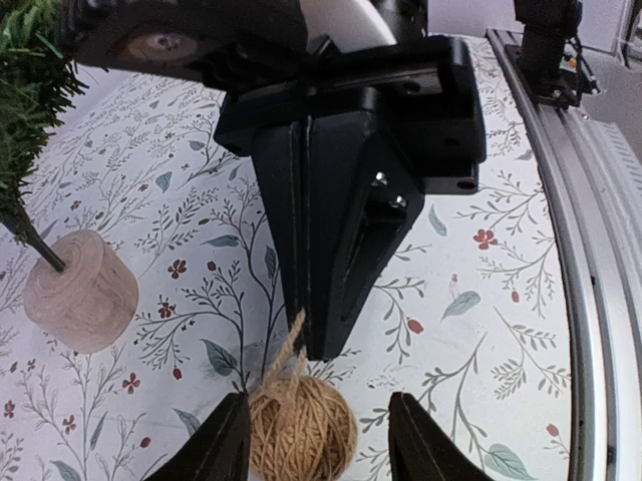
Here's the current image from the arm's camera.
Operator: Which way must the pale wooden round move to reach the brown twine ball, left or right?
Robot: right
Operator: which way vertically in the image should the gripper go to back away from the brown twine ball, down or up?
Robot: up
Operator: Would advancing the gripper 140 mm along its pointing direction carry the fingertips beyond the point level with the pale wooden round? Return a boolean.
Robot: true
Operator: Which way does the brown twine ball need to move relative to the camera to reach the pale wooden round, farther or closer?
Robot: farther
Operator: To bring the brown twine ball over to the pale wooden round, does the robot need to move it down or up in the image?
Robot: up
